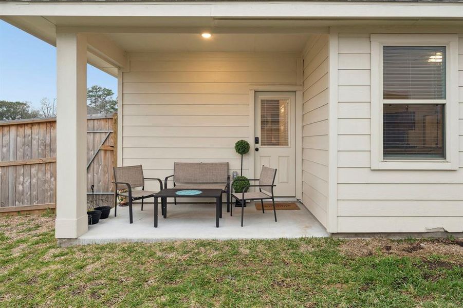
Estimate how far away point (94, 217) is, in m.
3.566
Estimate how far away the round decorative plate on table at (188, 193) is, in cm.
364.9
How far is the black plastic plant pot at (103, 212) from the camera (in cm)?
381.1
